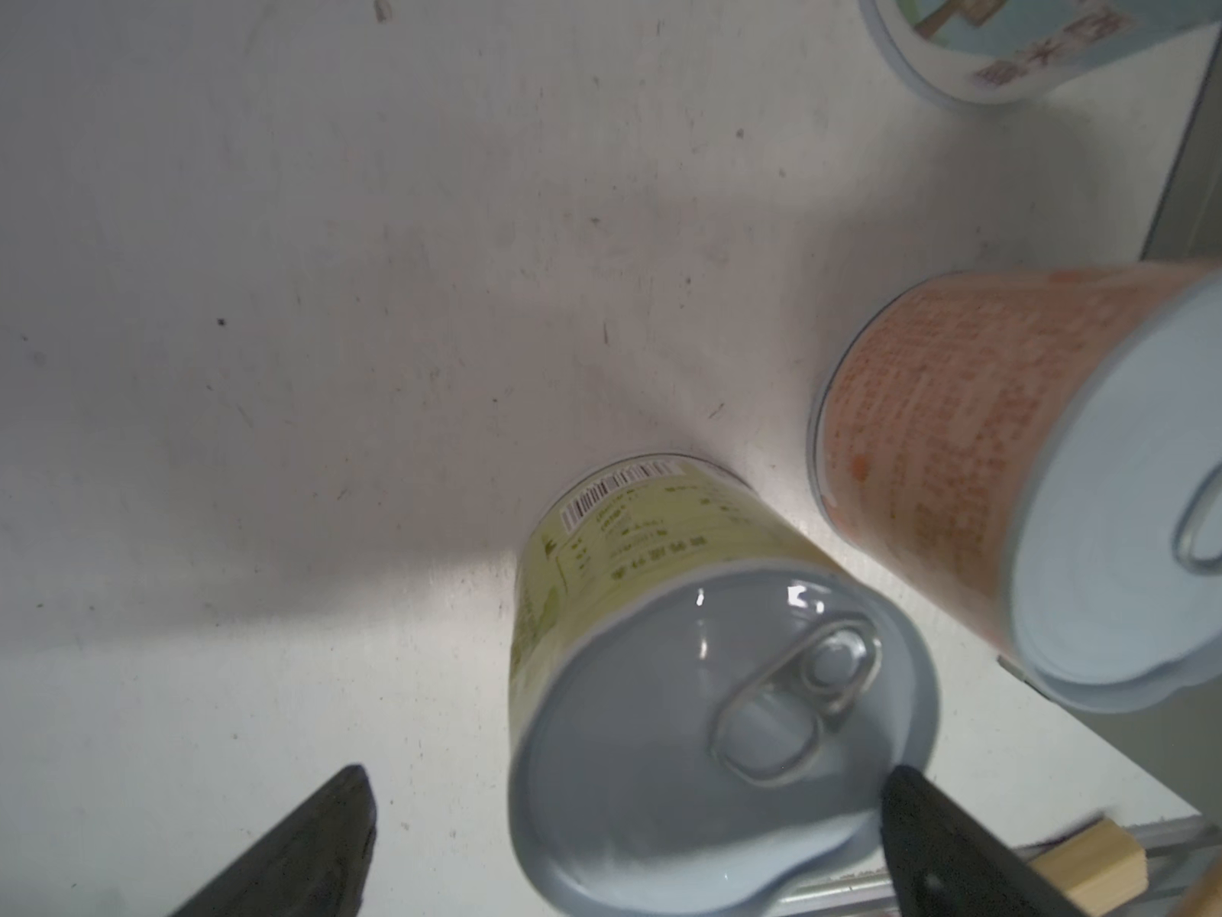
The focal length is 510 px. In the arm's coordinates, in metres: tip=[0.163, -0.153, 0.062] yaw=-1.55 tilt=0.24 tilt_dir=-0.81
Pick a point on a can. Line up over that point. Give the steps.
Can: pixel (1051, 428)
Going straight down, the gripper lands at: (610, 794)
Offset right in the image ≈ 0.066 m
Offset up in the image ≈ 0.064 m
Image right, in the arm's axes = (cos(yaw), sin(yaw)) = (cos(-1.55), sin(-1.55)) = (0.021, -1.000)
Image up, in the arm's axes = (-sin(yaw), cos(yaw)) = (1.000, 0.021)
Move = offset right × image right + offset up × image up = 0.066 × (0.021, -1.000) + 0.064 × (1.000, 0.021) = (0.065, -0.065) m
Target = tip + move = (0.163, -0.153) + (0.065, -0.065) = (0.228, -0.218) m
Distance to move = √(0.065² + (-0.065)²) = 0.092 m
Already lined up (within 0.02 m)? 0.092 ≥ 0.02, so no
